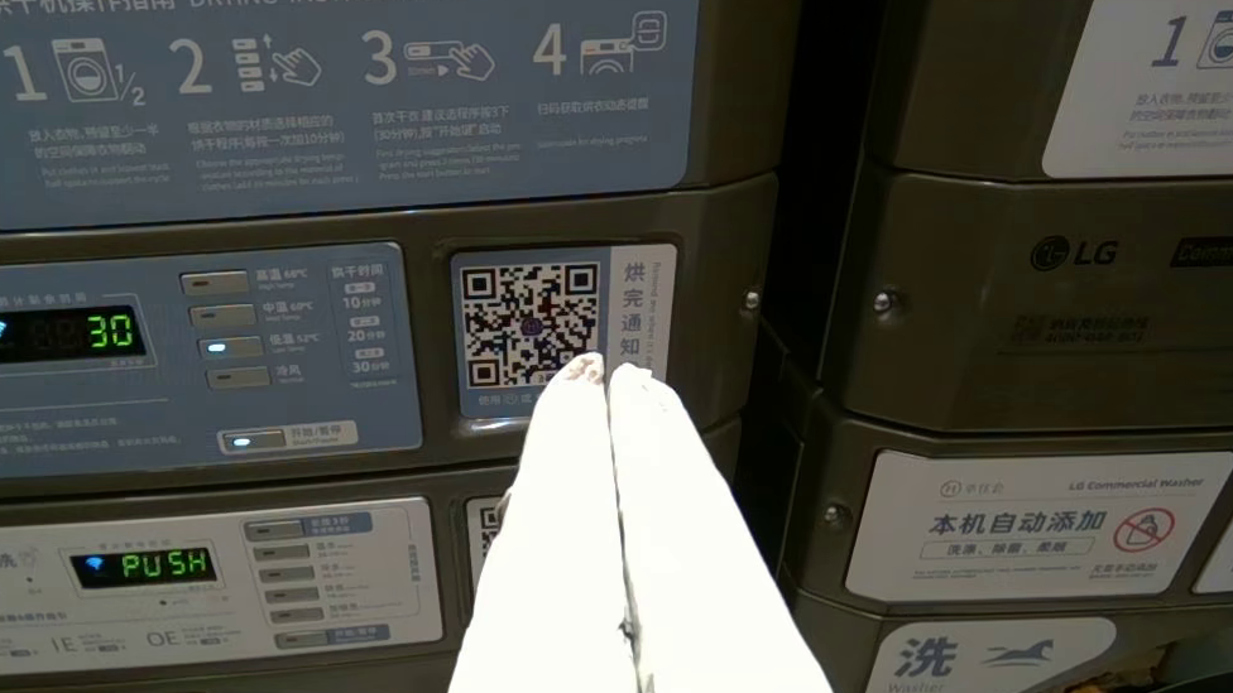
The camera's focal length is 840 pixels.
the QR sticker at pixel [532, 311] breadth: 6.2 cm
